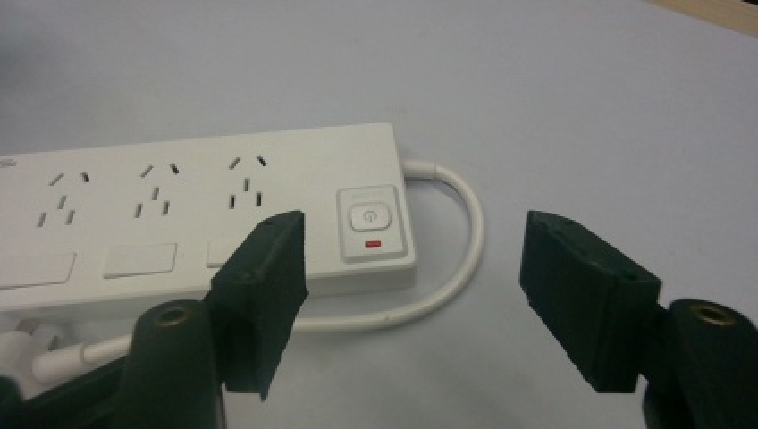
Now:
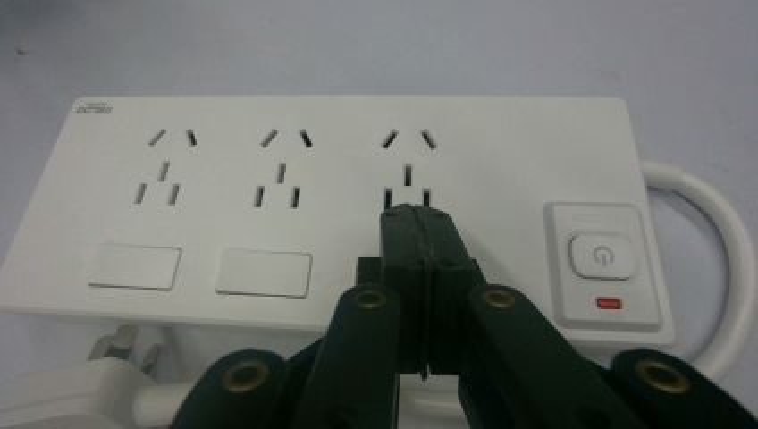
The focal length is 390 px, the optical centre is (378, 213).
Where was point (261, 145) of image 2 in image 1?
[141, 176]
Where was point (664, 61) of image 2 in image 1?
[434, 101]
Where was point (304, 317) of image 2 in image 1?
[171, 284]
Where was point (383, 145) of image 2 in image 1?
[230, 168]
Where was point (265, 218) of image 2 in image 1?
[143, 224]
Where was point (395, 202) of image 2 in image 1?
[237, 202]
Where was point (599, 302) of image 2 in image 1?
[367, 244]
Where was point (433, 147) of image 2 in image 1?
[264, 165]
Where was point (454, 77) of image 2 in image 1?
[294, 123]
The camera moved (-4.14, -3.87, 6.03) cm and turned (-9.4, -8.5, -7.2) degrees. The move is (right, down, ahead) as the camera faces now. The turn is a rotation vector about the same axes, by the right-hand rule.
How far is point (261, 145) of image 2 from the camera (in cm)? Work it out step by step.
In image 1: (141, 176)
Lens distortion: small
With the camera's turn undone = (141, 176) rotated by (9.4, 8.5, 7.2) degrees = (218, 90)
Disparity in y = 90 − 145 = -55 px
Pixels from centre = 90 − 213 = -123 px
Depth = (focal length × move down − pixels from centre × move ahead) ÷ disparity = (390 × (-3.87) − (-123) × 6.03) ÷ (-55) = (-1509.3 − (-741.69)) ÷ (-55) = -767.61 ÷ (-55) = 14.0 cm
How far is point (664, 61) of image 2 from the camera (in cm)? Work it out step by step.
In image 1: (434, 101)
Lens distortion: small
With the camera's turn undone = (434, 101) rotated by (9.4, 8.5, 7.2) degrees = (520, 35)
Disparity in x = 520 − 664 = -144 px
Pixels from centre = 520 − 378 = 142 px
Depth = (focal length × move right − pixels from centre × move ahead) ÷ disparity = (390 × (-4.14) − 142 × 6.03) ÷ (-144) = (-1614.6 − 856.26) ÷ (-144) = -2470.86 ÷ (-144) = 17.2 cm
